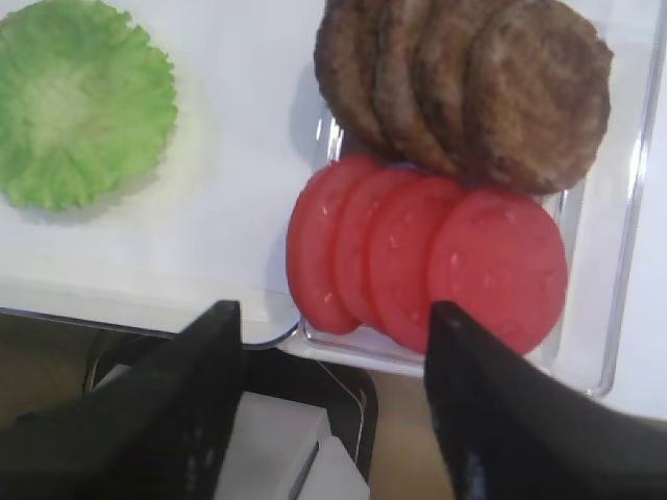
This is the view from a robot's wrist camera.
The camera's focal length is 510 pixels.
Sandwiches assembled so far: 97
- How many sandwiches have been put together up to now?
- 97 sandwiches
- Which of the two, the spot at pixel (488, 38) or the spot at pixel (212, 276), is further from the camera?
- The spot at pixel (212, 276).
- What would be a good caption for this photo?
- A robot gripper hovers over burger ingredients laid out in trays.
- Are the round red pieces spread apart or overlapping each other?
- They are overlapping each other in a row.
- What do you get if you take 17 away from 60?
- Taking 17 away from 60 leaves 43.
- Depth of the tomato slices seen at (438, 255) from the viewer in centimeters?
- ~22.7 centimetres.
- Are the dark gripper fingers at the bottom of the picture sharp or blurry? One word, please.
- Blurry
